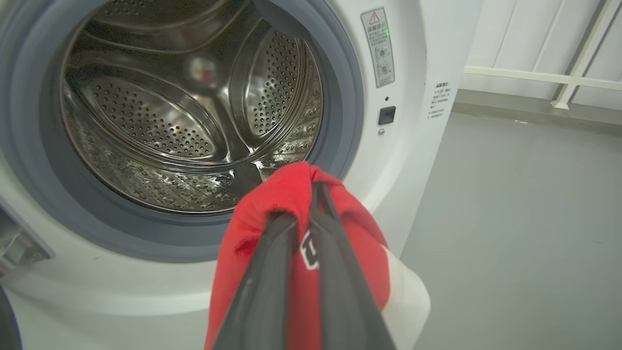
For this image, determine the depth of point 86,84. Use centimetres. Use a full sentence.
Point 86,84 has a depth from the camera of 48.2 cm.
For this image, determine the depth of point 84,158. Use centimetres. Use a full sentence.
Point 84,158 has a depth from the camera of 27.5 cm.
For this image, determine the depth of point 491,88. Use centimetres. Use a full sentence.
Point 491,88 has a depth from the camera of 163.9 cm.
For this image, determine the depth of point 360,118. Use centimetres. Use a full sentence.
Point 360,118 has a depth from the camera of 29.2 cm.
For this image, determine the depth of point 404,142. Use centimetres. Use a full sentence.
Point 404,142 has a depth from the camera of 33.3 cm.
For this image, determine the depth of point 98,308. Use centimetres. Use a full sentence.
Point 98,308 has a depth from the camera of 28.2 cm.
